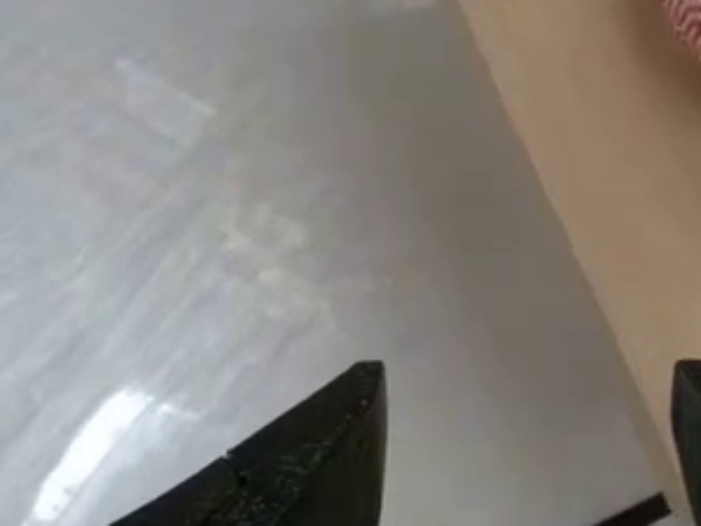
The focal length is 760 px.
- Need the closer of the spot at column 695, row 241 and the spot at column 258, row 270 to the camera. Reply in plain English.
- Looks like the spot at column 695, row 241.
- Depth to the spot at column 342, row 104, please. Use mm. Reply in plain English.
- I'd say 403 mm.
- how far away is the spot at column 428, row 148 from the camera in this shot
Use mm. Reply in plain English.
- About 402 mm.
